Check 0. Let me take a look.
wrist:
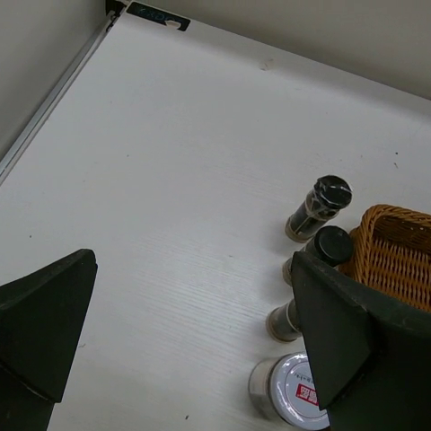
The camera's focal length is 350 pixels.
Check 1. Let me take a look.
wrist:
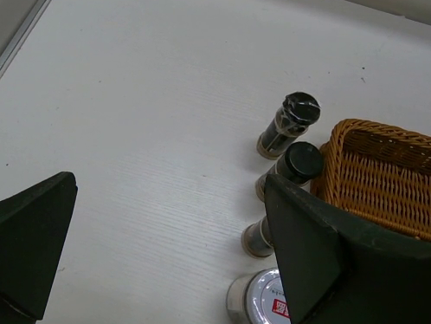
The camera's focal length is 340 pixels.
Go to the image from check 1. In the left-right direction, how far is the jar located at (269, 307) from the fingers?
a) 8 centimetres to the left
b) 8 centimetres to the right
b
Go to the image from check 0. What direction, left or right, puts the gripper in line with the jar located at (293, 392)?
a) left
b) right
b
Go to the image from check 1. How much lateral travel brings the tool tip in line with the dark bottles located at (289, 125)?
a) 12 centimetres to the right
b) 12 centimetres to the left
a
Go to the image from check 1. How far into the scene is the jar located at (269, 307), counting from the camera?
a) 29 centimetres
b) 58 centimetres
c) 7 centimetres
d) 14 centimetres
a
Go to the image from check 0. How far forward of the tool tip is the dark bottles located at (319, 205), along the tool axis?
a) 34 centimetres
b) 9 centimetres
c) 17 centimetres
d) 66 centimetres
c
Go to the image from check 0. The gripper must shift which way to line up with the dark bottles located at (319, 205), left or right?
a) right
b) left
a
